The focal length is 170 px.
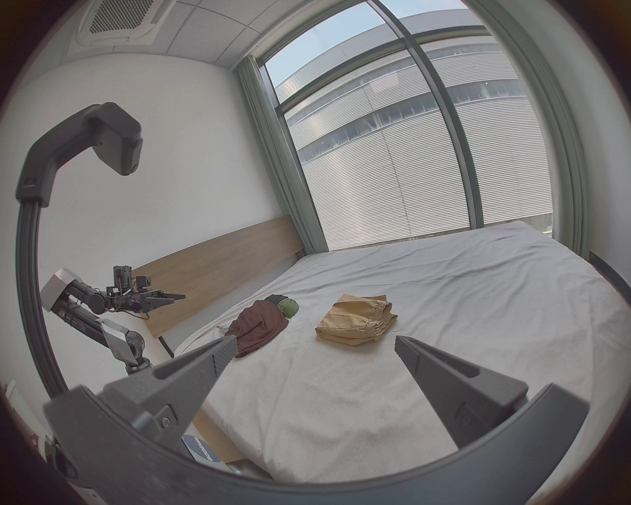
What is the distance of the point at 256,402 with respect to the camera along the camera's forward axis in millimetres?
370

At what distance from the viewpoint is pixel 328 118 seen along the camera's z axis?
132.6cm

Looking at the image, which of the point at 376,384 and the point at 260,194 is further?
the point at 260,194

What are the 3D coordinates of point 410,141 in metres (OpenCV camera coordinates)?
(0.762, -0.880, 1.094)

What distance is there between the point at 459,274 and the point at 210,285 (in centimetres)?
138.6

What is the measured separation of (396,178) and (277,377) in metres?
1.507

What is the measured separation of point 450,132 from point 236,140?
72.85 inches

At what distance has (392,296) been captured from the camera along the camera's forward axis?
0.658 meters

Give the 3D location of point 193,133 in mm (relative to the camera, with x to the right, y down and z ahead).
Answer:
(-981, -965, 1023)

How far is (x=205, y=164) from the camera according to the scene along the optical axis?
3.672ft

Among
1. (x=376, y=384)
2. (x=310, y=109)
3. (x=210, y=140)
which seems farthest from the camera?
(x=310, y=109)

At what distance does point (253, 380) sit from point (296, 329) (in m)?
0.267

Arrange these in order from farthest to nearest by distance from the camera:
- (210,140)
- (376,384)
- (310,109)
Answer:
1. (310,109)
2. (210,140)
3. (376,384)

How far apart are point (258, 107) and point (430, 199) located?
1.862m

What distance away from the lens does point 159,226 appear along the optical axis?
2.705ft

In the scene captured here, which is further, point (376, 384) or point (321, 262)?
point (321, 262)

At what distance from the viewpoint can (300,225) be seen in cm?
171.4

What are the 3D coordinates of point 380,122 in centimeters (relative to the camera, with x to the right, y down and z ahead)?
(53.7, -107.0, 114.1)

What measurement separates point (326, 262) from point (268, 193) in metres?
0.914

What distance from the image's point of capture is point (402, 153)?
1.159 metres

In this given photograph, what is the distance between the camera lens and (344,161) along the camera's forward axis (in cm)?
141.5

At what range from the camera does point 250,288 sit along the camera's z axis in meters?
1.262
